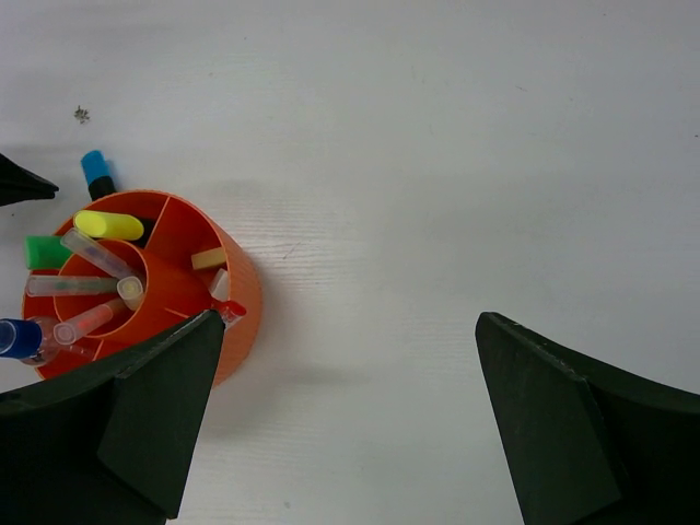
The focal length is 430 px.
How far is the yellow cap at (101, 224) from the end of the gripper fingers? -> roughly 19.0 centimeters
Still short of the green highlighter after the jaws advance 8 centimeters straight ahead? -> yes
how far left or right do the fingers have to go to be in line with the green highlighter -> left: 20.3 centimeters
